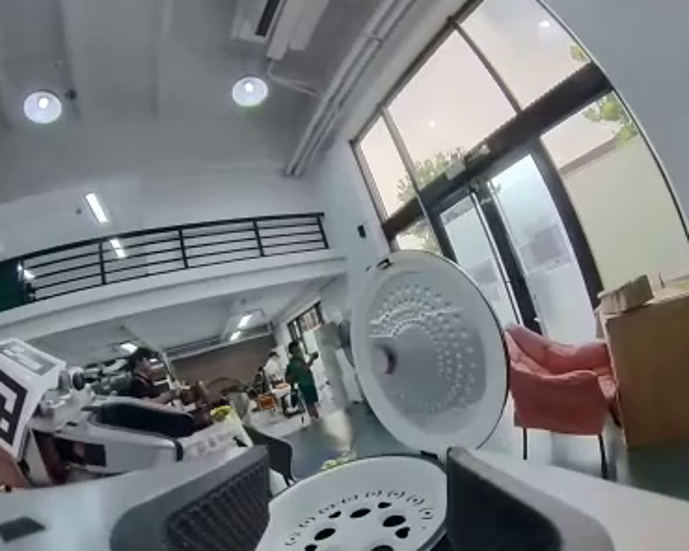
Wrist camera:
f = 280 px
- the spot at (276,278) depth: 14.9 feet
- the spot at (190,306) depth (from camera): 13.8 feet
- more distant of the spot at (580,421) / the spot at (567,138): the spot at (567,138)
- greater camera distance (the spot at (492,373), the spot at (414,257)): the spot at (414,257)
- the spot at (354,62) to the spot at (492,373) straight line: 15.3 feet
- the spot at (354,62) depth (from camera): 11.9 feet
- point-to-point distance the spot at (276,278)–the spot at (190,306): 4.8 feet
